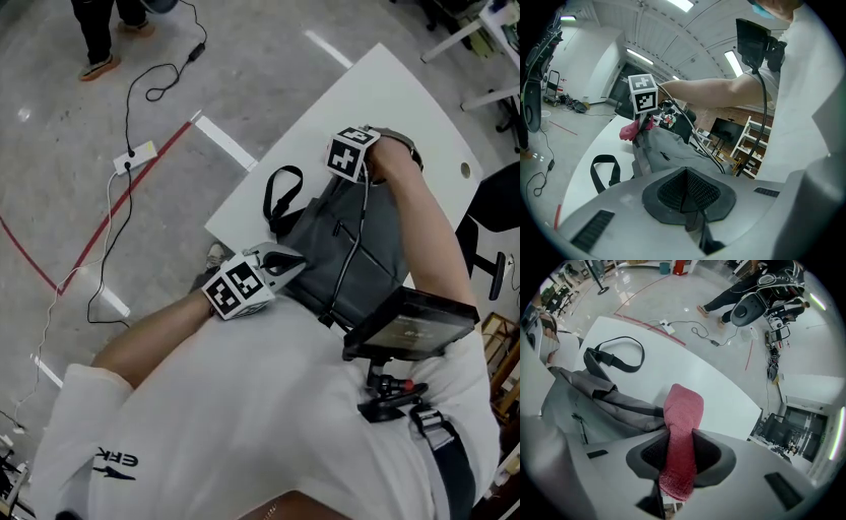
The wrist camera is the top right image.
As the crow flies, the cloth near (628, 131) to the spot at pixel (743, 137) is 10 feet.
Comparing the spot at pixel (709, 119) and the spot at pixel (749, 163), the more distant object is the spot at pixel (709, 119).
Measured point to point, the spot at pixel (650, 71) and the spot at pixel (702, 74) are 10 feet apart.
